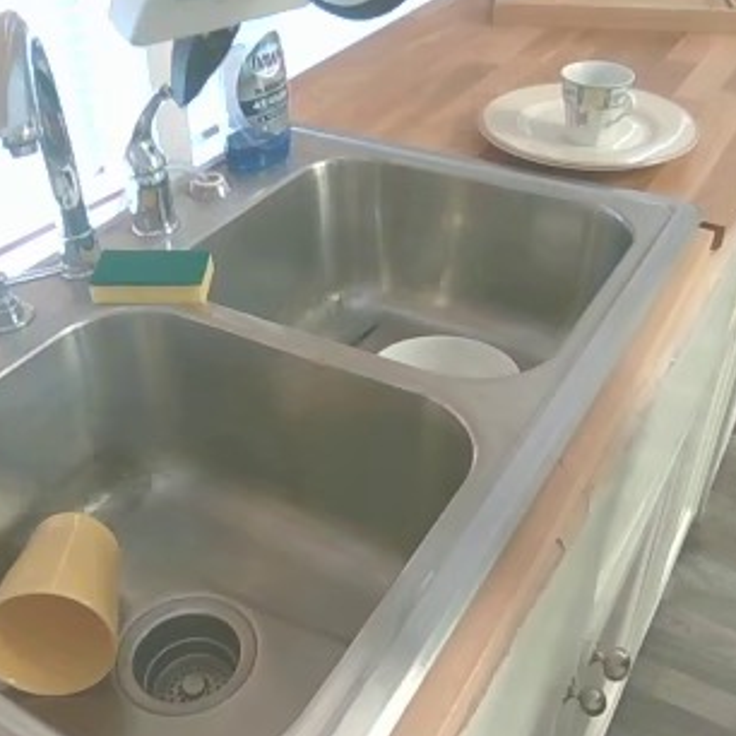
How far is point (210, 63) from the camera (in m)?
0.810
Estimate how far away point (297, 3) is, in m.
0.805
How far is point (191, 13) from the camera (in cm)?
72.3
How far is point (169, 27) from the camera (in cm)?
72.0
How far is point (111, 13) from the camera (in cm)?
70.2
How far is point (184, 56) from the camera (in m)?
0.795
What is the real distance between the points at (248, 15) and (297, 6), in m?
0.055
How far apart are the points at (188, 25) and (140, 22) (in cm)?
5.0
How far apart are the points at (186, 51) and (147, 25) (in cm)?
8.9
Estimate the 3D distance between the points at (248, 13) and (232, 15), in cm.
1.8
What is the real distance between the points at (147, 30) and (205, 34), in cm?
7.6
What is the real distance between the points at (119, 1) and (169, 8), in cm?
3.7
